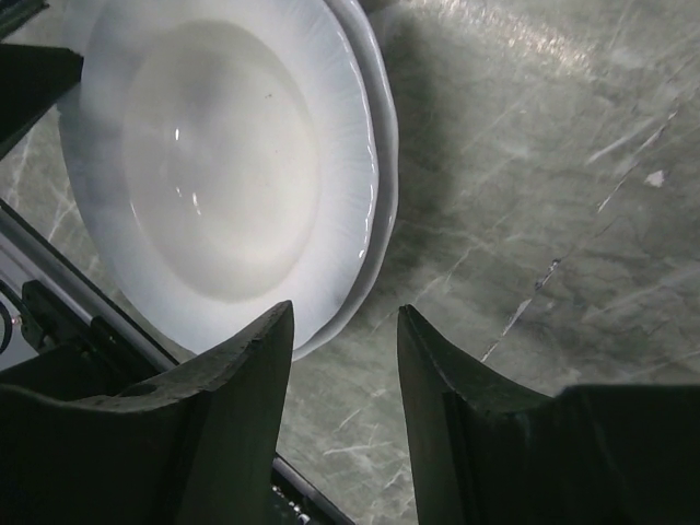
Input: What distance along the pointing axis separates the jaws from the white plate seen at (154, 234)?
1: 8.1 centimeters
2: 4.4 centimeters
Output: 1
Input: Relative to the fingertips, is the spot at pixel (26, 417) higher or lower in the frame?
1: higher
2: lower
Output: 2
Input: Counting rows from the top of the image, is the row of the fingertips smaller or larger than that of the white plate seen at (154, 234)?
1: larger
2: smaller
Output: 1
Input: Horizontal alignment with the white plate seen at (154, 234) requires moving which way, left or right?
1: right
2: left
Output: 2
